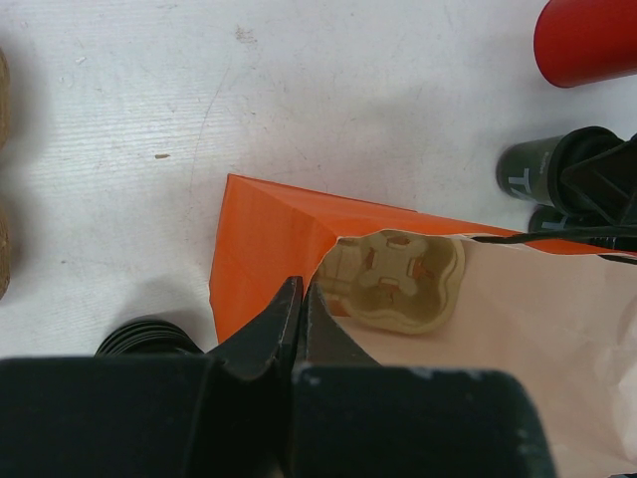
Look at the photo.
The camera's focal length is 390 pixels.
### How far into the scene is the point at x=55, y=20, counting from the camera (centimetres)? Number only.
30.0

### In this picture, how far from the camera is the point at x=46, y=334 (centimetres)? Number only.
34.0

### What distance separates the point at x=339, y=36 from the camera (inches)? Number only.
14.7

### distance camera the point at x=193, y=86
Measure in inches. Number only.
13.4

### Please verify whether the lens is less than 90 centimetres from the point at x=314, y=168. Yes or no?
Yes

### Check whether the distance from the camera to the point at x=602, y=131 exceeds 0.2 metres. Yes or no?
Yes

